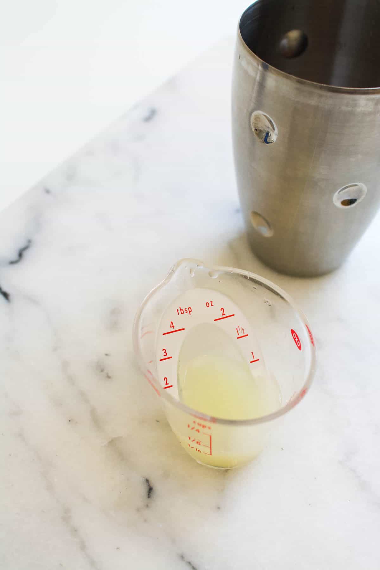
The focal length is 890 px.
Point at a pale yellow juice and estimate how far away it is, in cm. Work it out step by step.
Location: (226, 403)
Edge pixels: (220, 354), (230, 467)
Size in the image = sqrt((230 - 220)^2 + (467 - 354)^2) = 113 px
True size: about 4.1 cm
Distance from the camera = focal length * true size / size in the image = 890 * 4.1 / 113 = 32.3 cm
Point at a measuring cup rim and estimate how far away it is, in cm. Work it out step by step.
Location: (192, 410)
Edge pixels: (144, 300), (305, 394)
Size in the image = sqrt((305 - 144)^2 + (394 - 300)^2) = 186 px
True size: about 6.2 cm
Distance from the camera = focal length * true size / size in the image = 890 * 6.2 / 186 = 29.7 cm
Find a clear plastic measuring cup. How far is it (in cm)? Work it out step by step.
Location: (217, 333)
Edge pixels: (193, 259), (253, 458)
Size in the image = sqrt((253 - 193)^2 + (458 - 259)^2) = 208 px
True size: about 7.7 cm
Distance from the camera = focal length * true size / size in the image = 890 * 7.7 / 208 = 32.9 cm
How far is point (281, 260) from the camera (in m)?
0.378
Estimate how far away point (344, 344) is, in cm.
36.0
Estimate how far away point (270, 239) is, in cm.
37.1
